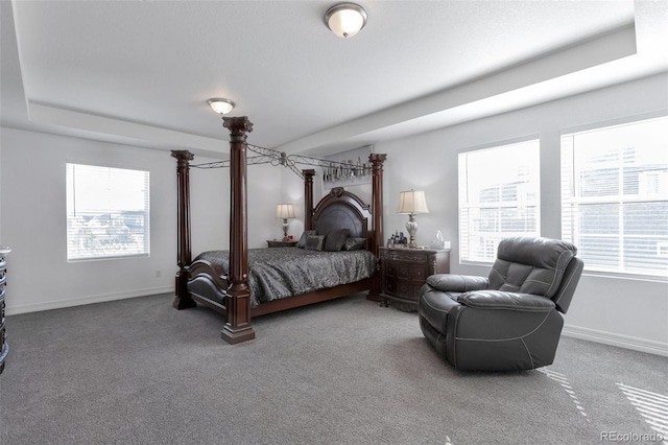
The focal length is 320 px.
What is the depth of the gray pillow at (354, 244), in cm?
498.4
